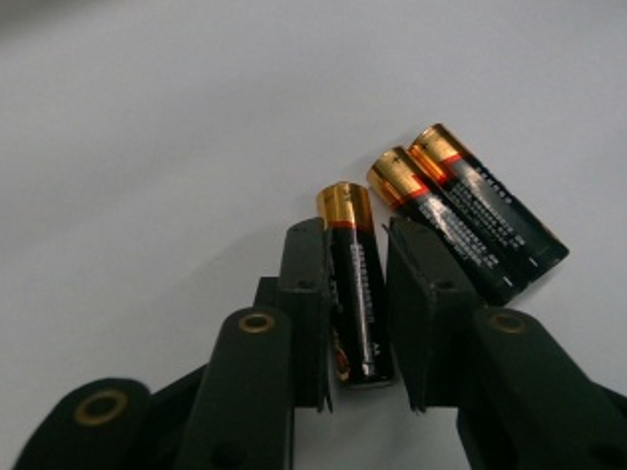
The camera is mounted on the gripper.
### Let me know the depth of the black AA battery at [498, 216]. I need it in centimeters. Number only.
11.4

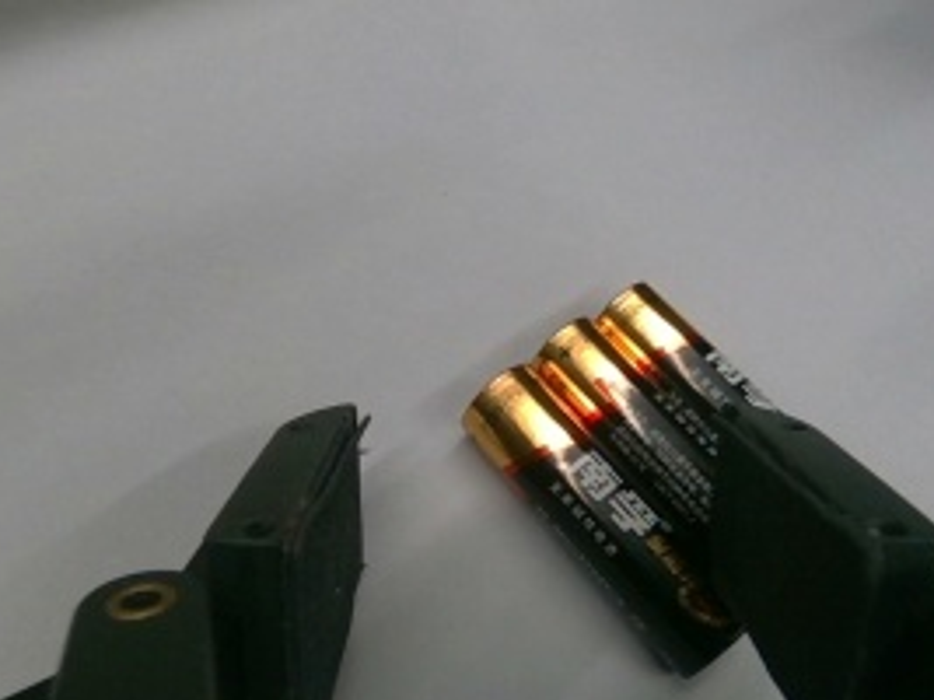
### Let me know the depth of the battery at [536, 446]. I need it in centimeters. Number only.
11.4

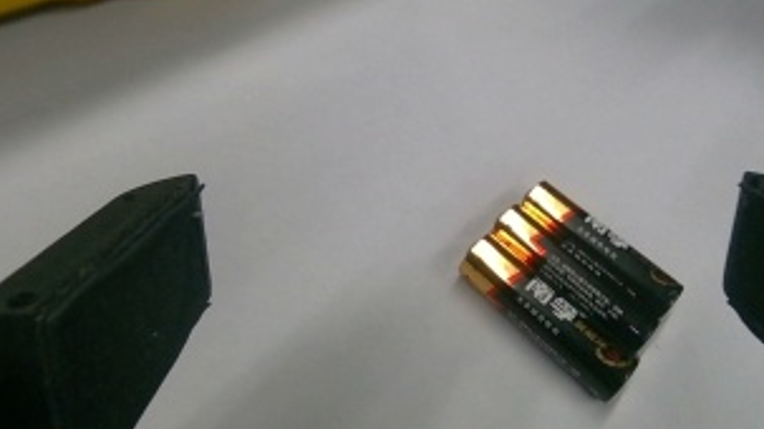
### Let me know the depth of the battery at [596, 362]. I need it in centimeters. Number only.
13.5

